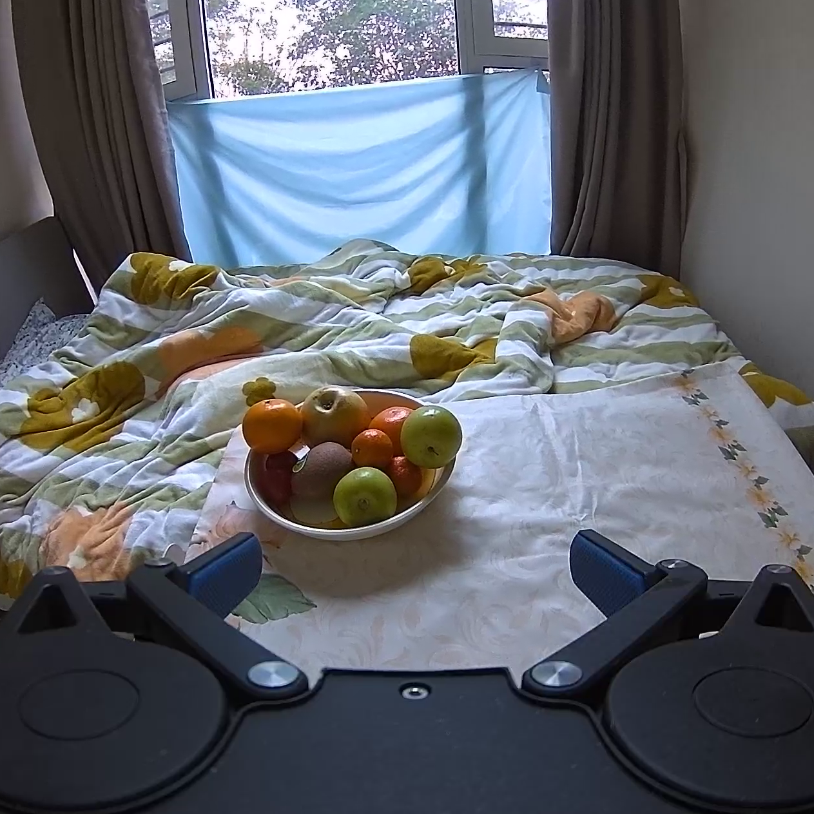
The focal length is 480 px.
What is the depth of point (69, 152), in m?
1.076
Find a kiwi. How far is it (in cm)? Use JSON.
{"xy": [326, 463], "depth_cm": 40.9}
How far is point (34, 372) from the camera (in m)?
0.859
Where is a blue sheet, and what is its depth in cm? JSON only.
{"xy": [434, 164], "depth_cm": 142.7}
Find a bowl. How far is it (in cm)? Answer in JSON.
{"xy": [401, 515], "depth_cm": 37.3}
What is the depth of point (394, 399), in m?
0.501
